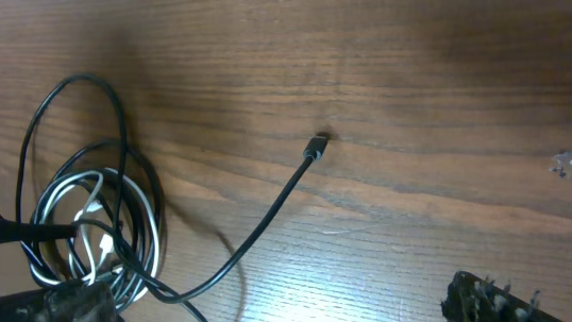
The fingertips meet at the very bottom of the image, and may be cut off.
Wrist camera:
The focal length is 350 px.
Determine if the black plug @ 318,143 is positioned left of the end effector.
no
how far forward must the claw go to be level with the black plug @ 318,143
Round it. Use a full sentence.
Counting only the direction the gripper points, the black plug @ 318,143 is ahead of the jaw tips by 0.16 m.
